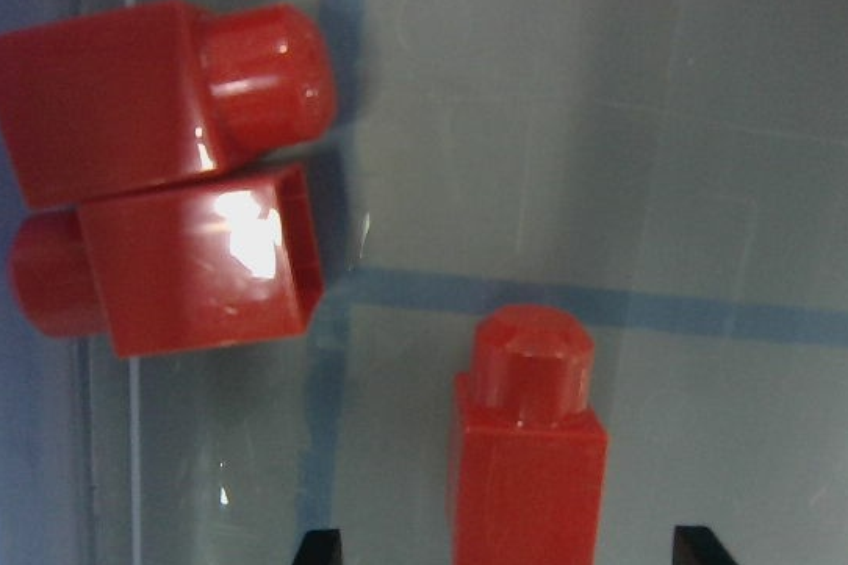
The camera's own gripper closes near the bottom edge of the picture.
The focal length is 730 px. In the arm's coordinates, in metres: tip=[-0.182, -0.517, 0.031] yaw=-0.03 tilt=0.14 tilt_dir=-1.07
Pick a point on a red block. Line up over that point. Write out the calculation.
Red block: pixel (526, 459)
Where the gripper would land: (504, 559)
Gap right in the picture ≈ 0.004 m
Gap up in the picture ≈ 0.026 m
Picture right, in the arm's axes = (cos(yaw), sin(yaw)) = (cos(-0.03), sin(-0.03)) = (1.000, -0.030)
Picture up, in the arm's axes = (-sin(yaw), cos(yaw)) = (0.030, 1.000)
Move = gap right · picture right + gap up · picture up = 0.004 · (1.000, -0.030) + 0.026 · (0.030, 1.000) = (0.005, 0.026) m
Target = tip + move = (-0.182, -0.517) + (0.005, 0.026) = (-0.177, -0.491) m
Length of the move = √(0.005² + 0.026²) = 0.026 m
Lined up already (within 0.02 m)? 0.026 ≥ 0.02, so no
